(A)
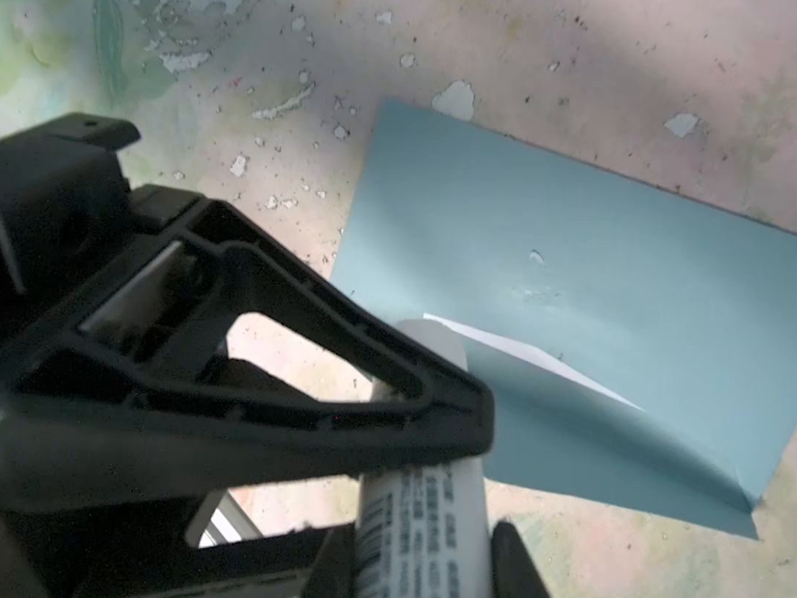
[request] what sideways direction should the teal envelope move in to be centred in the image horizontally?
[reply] left
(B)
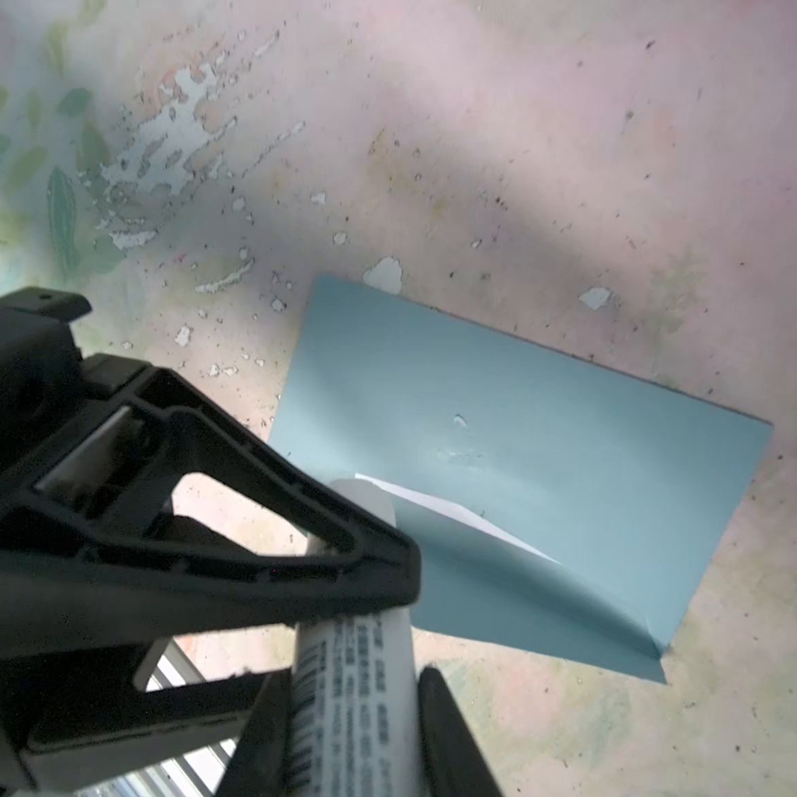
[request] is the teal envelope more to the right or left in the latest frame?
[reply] right
